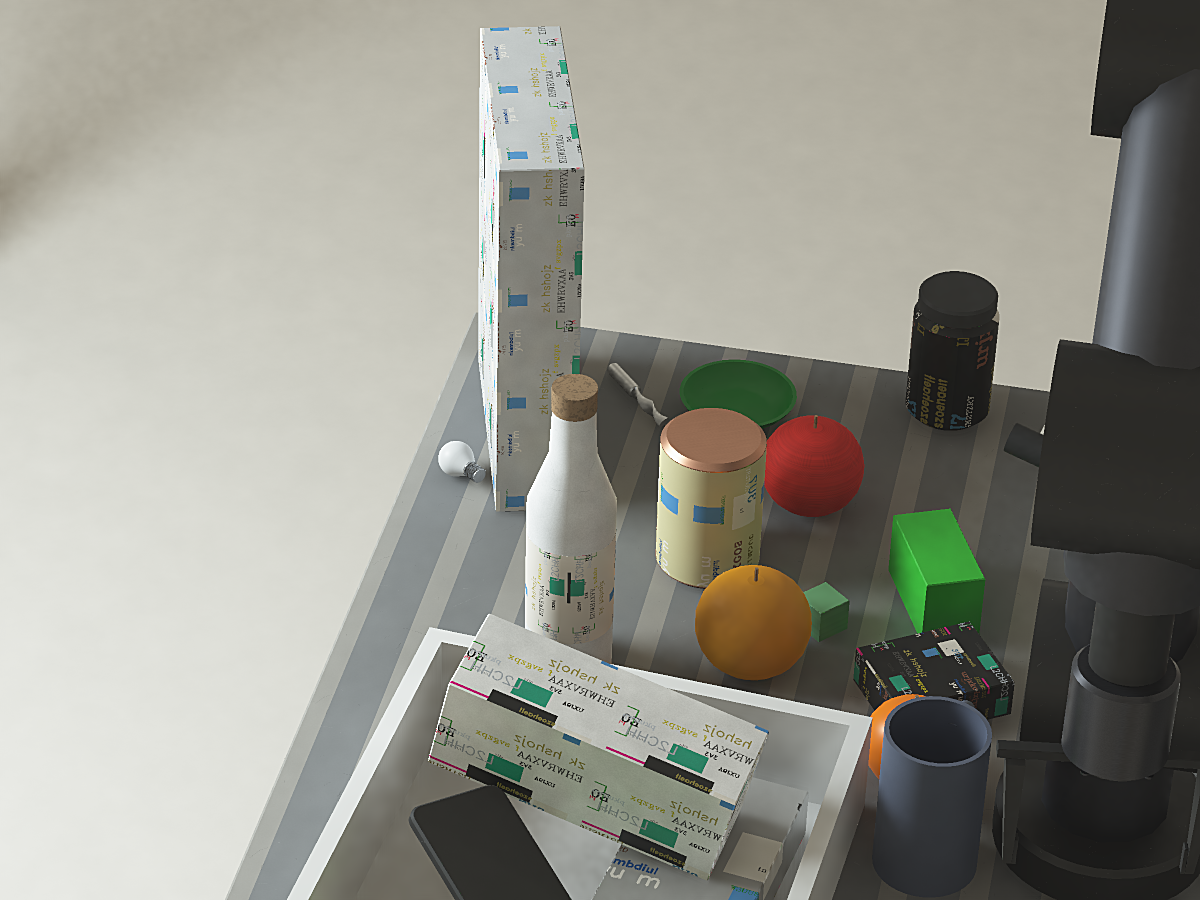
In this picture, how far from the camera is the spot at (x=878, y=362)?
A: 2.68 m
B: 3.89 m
B: 3.89 m
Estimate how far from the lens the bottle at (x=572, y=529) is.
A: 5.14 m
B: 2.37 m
B: 2.37 m
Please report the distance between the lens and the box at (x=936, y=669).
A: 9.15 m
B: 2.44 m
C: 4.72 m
B: 2.44 m
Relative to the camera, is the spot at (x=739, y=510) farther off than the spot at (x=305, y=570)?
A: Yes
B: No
B: No
